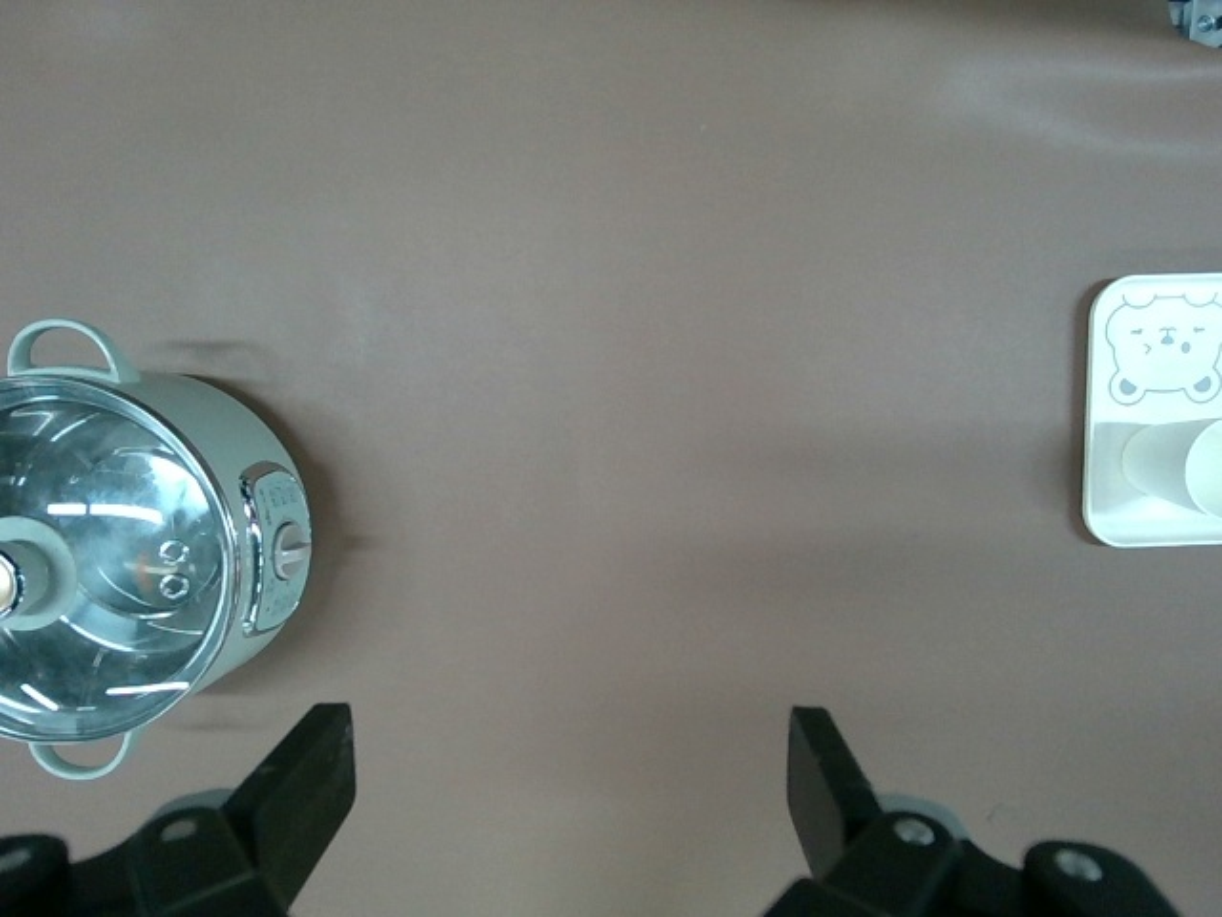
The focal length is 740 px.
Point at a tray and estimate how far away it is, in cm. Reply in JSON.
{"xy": [1146, 526], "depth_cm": 60.9}
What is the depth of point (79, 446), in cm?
52.2
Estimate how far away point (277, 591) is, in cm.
52.0
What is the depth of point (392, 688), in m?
0.623
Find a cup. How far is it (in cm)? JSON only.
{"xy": [1154, 469], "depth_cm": 57.3}
